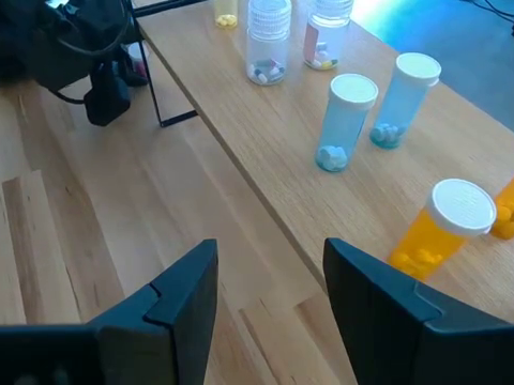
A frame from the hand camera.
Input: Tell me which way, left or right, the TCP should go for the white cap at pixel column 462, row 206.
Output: right
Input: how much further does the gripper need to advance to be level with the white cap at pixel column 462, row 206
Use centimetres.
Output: 3.8 centimetres
